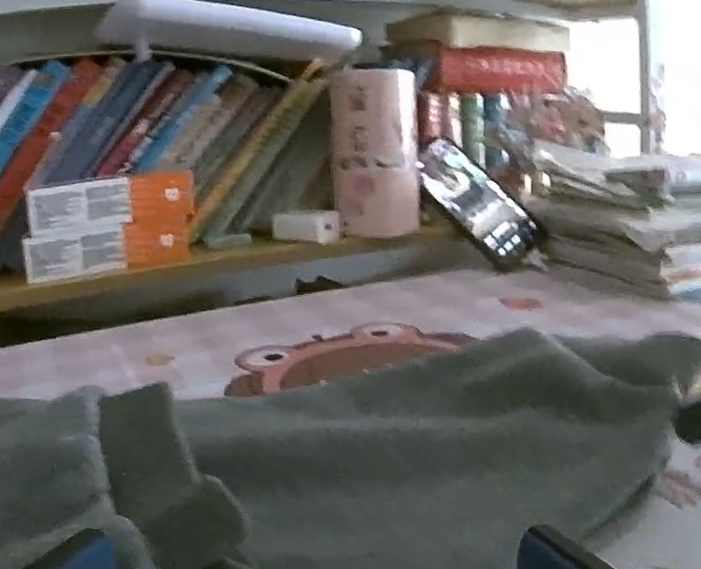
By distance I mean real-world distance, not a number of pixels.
Question: how far point (642, 304) from point (471, 34)
Answer: About 37.3 centimeters

Question: I'd like the distance from the camera to point (192, 180).
Answer: About 63.5 centimeters

Question: In the actual world, point (253, 456) is how far from point (419, 230)?
Answer: About 43.6 centimeters

Question: how about point (642, 304), is it farther than 30 centimeters from the camera
Answer: Yes

Question: Camera-to-point (471, 34) range?
Answer: About 74.3 centimeters

Question: Estimate how far from the lens point (419, 230) is.
Answer: About 68.1 centimeters

Question: I want to know how far point (390, 563) is from the camera.
Answer: About 22.5 centimeters

Question: Please compute the straight-line distance between point (192, 180) and point (530, 461).
Answer: About 45.9 centimeters

